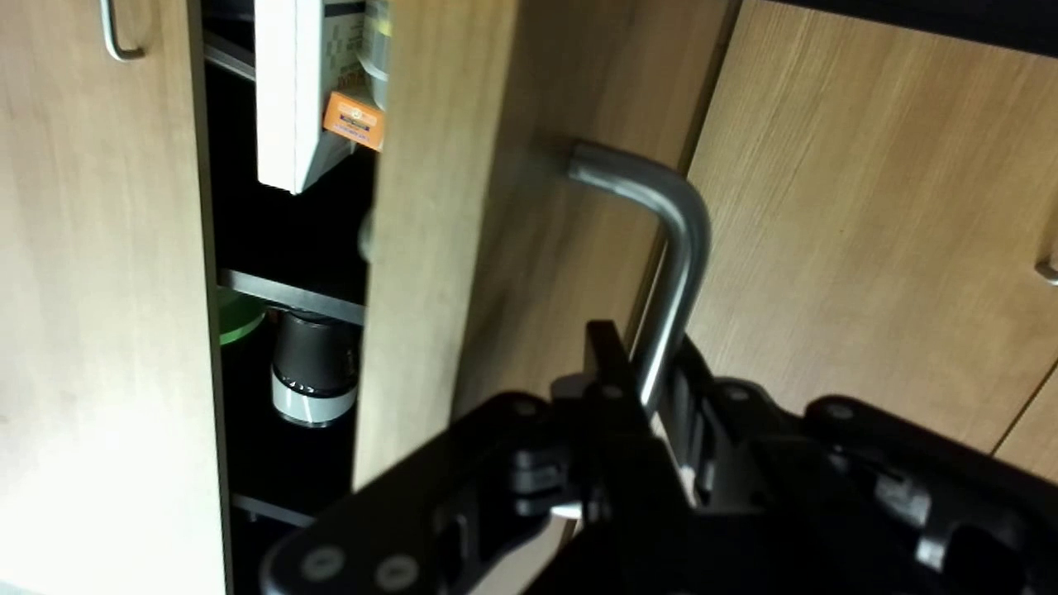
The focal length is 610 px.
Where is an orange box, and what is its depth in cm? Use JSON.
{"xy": [354, 118], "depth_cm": 61.3}
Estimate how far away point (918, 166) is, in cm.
48.1
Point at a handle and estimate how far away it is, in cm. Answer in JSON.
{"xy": [612, 170], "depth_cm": 14.4}
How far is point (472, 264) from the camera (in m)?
0.109
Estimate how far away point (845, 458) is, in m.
0.113
